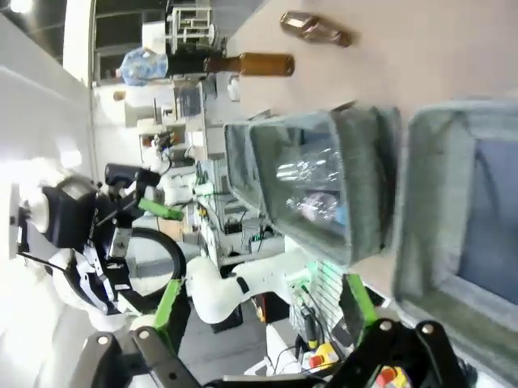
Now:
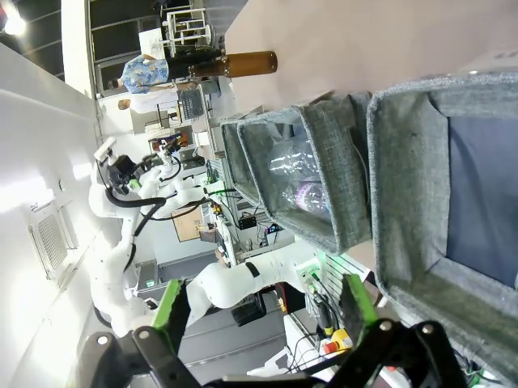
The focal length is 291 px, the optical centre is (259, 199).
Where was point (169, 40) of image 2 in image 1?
[172, 36]
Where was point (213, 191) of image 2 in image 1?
[201, 192]
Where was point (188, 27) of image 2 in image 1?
[192, 25]
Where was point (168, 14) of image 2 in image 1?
[174, 9]
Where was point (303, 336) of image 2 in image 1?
[287, 348]
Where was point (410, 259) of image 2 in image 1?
[423, 275]
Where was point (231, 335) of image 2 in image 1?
[205, 342]
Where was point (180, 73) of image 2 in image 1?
[179, 70]
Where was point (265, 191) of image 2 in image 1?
[268, 197]
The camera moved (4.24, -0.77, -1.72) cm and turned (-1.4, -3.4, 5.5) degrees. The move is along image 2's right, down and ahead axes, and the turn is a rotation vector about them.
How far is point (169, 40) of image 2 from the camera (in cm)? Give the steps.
Match in image 1: (172, 36)
Lens distortion: too large to triangulate
Depth by eye ≈ 420.1 cm
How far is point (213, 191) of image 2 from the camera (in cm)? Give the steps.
Match in image 1: (201, 192)
Lens distortion: small
Corrected for the turn = (201, 192) rotated by (1.4, 3.4, -5.5) degrees = (218, 190)
Shift in x = 218 - 213 = 5 px, too small to triangulate
Depth by eye ≈ 227.1 cm
